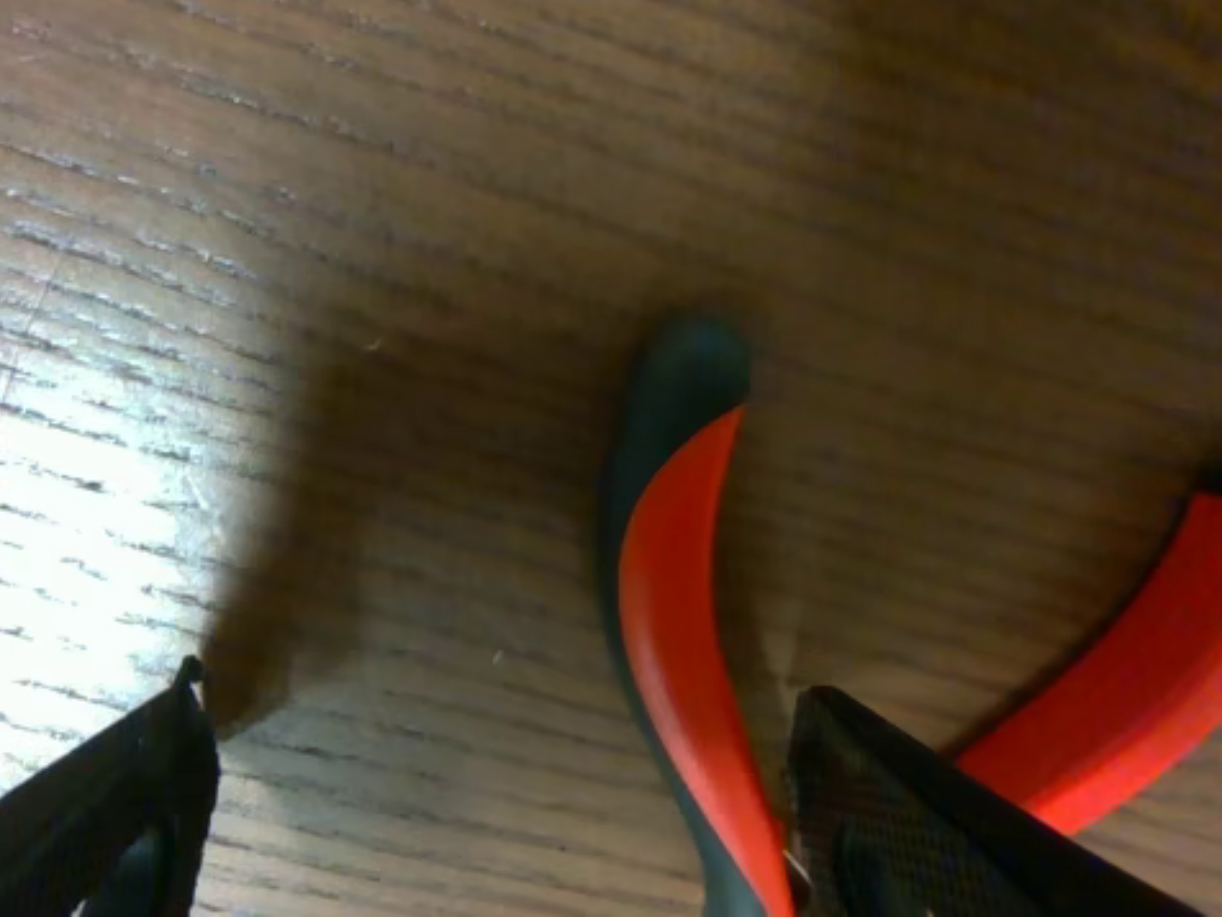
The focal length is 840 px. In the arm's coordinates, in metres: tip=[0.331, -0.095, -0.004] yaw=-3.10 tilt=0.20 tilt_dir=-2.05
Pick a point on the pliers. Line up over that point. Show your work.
Pliers: pixel (1161, 676)
Spot straight below the gripper: (487, 713)
Gap right in the picture ≈ 0.080 m
Gap up in the picture ≈ 0.007 m
Picture right, in the arm's axes = (cos(yaw), sin(yaw)) = (cos(-3.10), sin(-3.10)) = (-0.999, -0.042)
Picture up, in the arm's axes = (-sin(yaw), cos(yaw)) = (0.042, -0.999)
Move = gap right × picture right + gap up × picture up = 0.080 × (-0.999, -0.042) + 0.007 × (0.042, -0.999) = (-0.080, -0.010) m
New position = tip + move = (0.331, -0.095) + (-0.080, -0.010) = (0.251, -0.105) m
Distance to move = √((-0.080)² + (-0.010)²) = 0.081 m
Lined up to begin with (within 0.02 m)? 0.081 ≥ 0.02, so no
